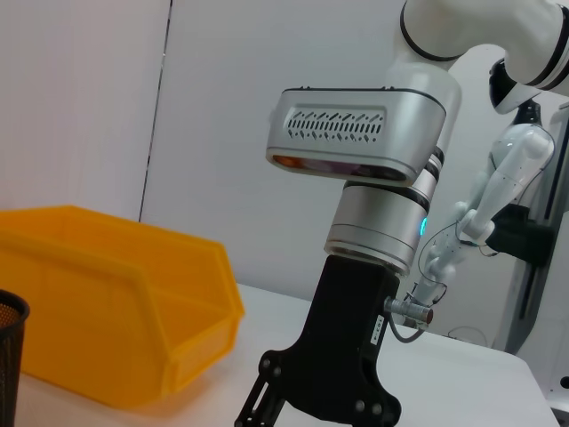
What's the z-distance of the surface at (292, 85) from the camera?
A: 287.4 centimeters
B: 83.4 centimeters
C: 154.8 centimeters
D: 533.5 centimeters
B
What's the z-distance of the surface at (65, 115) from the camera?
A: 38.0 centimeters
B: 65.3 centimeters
B
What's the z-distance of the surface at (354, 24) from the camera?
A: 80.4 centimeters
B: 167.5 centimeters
A
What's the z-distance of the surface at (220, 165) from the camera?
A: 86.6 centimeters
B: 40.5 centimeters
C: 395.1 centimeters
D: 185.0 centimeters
A
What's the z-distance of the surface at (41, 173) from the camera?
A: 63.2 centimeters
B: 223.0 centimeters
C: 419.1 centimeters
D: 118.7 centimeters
A
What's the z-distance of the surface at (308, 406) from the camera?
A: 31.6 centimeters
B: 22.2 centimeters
A
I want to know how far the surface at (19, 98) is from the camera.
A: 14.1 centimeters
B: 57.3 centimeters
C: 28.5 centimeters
B
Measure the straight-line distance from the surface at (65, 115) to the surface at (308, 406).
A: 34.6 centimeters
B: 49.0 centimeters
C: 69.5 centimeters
B
